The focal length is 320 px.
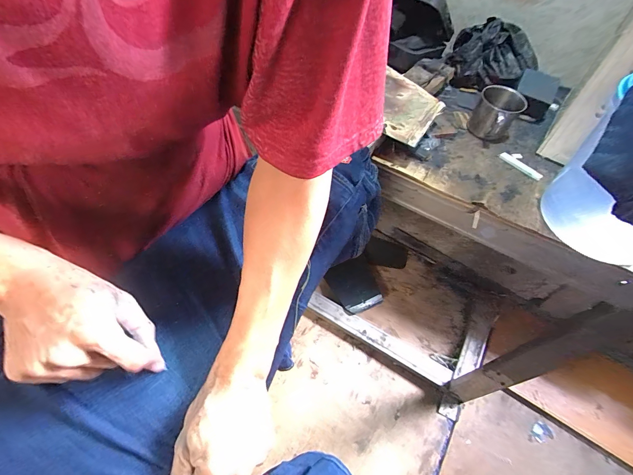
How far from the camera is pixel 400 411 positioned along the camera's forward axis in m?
1.086

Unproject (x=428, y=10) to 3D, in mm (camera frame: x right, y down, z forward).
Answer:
(229, -465, 647)

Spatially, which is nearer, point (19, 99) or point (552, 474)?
point (19, 99)

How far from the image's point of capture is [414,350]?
1.170 meters

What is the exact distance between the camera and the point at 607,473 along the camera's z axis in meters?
1.039

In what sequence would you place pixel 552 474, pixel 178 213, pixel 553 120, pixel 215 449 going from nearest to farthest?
pixel 215 449, pixel 178 213, pixel 553 120, pixel 552 474

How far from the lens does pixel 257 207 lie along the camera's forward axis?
32.0cm

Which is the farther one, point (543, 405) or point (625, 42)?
point (543, 405)

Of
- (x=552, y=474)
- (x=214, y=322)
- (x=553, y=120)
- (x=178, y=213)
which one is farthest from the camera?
(x=552, y=474)

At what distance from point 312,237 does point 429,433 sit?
105.7cm

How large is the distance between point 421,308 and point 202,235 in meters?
1.098

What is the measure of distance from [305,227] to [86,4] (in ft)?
0.685

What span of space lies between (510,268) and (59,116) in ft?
4.552

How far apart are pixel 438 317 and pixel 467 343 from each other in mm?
139

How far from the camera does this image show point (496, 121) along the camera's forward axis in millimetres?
564

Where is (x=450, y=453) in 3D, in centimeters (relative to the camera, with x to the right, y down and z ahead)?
(43.9, 70.8, 103.5)

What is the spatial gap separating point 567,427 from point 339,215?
125.3 centimetres

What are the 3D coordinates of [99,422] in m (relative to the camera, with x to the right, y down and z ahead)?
(-0.206, 0.176, 0.300)

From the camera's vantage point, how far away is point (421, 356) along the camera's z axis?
45.58 inches

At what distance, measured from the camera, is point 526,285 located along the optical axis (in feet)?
3.966

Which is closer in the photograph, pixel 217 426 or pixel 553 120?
pixel 217 426

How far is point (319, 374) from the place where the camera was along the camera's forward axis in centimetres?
113.8

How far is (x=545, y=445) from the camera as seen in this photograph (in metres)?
1.065
